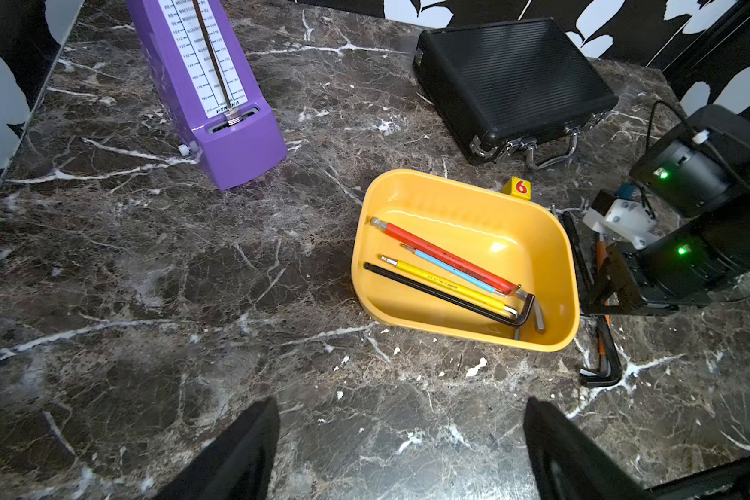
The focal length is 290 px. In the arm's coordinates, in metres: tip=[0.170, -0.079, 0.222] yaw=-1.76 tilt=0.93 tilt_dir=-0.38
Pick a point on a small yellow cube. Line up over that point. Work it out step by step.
Small yellow cube: at (516, 183)
Spot straight below the gripper: (355, 401)
Gap right in the picture: about 0.199 m
Gap up in the picture: about 0.249 m
Picture right, in the arm's axes = (cos(yaw), sin(yaw)) = (cos(-1.76), sin(-1.76)) = (-0.188, -0.982)
Picture up, in the arm's axes = (-sin(yaw), cos(yaw)) = (0.982, -0.188)
Move = gap right * picture right + gap up * picture up = 0.199 * (-0.188, -0.982) + 0.249 * (0.982, -0.188) = (0.207, -0.242) m
Target = tip + move = (0.170, -0.079) + (0.207, -0.242) = (0.377, -0.321) m
Length of the move = sqrt(0.207^2 + (-0.242)^2) = 0.318 m
Lined up before moving (within 0.02 m)? 0.318 >= 0.02, so no
